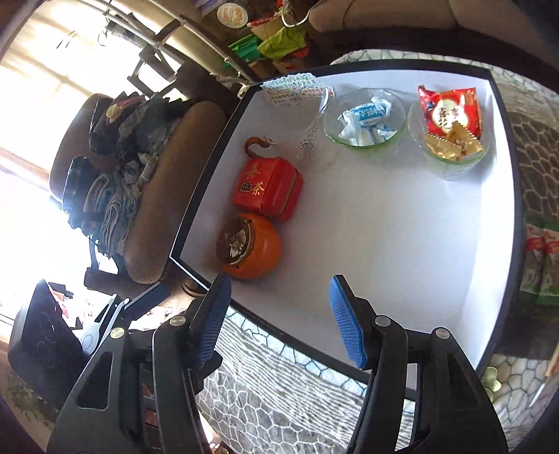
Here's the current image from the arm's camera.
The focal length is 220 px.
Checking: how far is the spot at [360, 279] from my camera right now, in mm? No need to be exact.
Approximately 226 millimeters.

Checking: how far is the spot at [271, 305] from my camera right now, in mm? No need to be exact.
Approximately 279 millimeters.

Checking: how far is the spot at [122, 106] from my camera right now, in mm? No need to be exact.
Approximately 591 millimeters.

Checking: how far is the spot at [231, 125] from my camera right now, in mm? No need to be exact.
Approximately 271 millimeters.

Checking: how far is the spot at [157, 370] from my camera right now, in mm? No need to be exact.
Approximately 48 millimeters.

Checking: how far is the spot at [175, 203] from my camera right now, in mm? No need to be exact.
Approximately 661 millimeters.

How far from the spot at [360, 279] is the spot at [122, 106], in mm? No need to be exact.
Approximately 962 millimeters.

